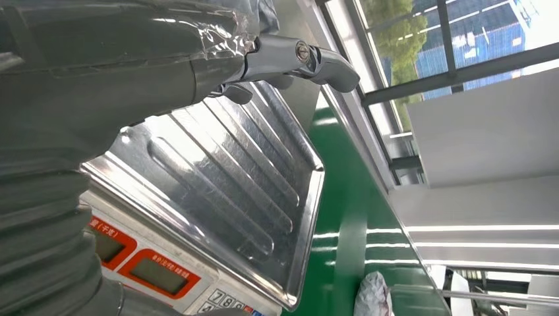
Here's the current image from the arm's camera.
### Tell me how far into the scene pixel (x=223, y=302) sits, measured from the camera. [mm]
286

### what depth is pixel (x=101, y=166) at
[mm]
188

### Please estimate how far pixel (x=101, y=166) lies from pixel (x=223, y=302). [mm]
182

